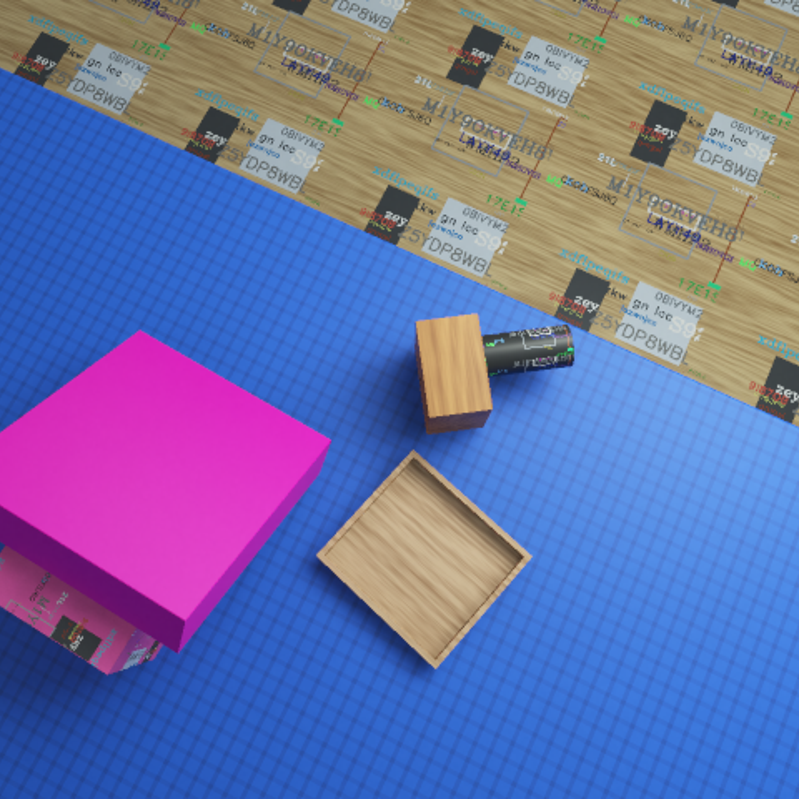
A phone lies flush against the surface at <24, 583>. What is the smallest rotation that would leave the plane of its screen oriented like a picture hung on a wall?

90 degrees.

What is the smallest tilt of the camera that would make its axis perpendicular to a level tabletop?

13 degrees.

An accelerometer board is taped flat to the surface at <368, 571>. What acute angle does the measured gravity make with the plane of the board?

90 degrees.

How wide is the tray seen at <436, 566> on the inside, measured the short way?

3.9 in.

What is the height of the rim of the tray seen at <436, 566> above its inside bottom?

0.5 in.

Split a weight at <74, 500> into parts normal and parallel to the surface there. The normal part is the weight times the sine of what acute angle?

53 degrees.

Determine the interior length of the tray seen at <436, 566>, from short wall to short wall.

4.4 in.

